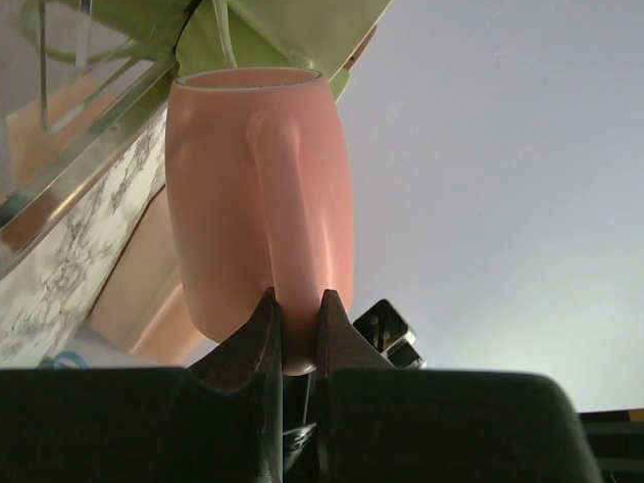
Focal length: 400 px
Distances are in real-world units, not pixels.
Any idea how far point (234, 107) is from point (493, 108)? No need to be exact.
Around 0.57 meters.
I need to know which is nearer the camera, point (597, 249) or point (493, 108).
It looks like point (493, 108) is nearer.
dist point (493, 90) to point (597, 249)? No need to be exact.
Roughly 0.35 meters in a straight line.
Do you think point (560, 164) or point (313, 130) is closer to the camera?
Point (313, 130) sits closer.
Find the distance between point (493, 90) and the camera. No need to be exact.
0.58 meters or so.
Can you tell how far point (234, 107) is from the camera? No need to be exact.
0.13 meters or so.
